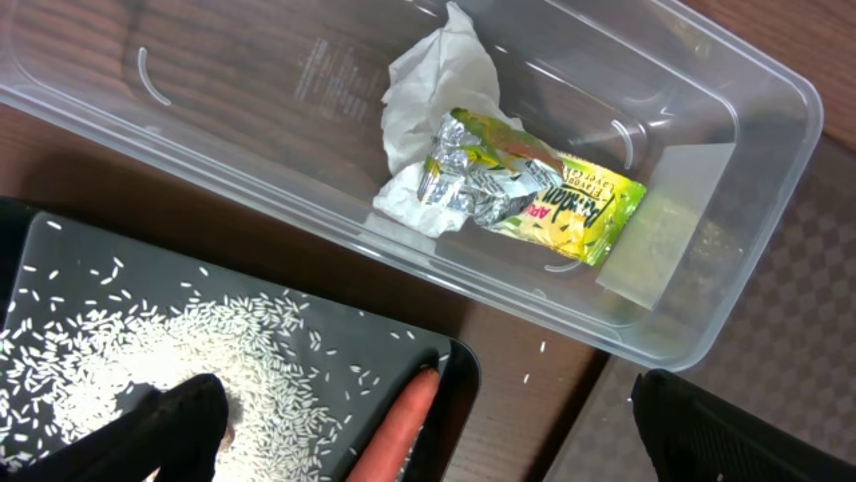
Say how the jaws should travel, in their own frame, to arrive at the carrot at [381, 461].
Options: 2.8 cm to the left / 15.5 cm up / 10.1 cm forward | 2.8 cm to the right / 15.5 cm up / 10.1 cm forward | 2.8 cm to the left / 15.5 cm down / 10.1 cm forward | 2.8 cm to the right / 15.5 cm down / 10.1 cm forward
2.8 cm to the left / 15.5 cm down / 10.1 cm forward

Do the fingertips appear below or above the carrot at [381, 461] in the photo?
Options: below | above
above

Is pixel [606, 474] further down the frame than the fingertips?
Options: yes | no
yes

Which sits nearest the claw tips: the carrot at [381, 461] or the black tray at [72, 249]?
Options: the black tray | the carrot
the carrot

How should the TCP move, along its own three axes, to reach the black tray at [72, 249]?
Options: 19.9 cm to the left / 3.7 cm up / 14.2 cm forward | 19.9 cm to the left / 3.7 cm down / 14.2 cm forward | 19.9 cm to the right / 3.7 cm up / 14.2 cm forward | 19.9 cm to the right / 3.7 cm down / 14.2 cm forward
19.9 cm to the left / 3.7 cm down / 14.2 cm forward

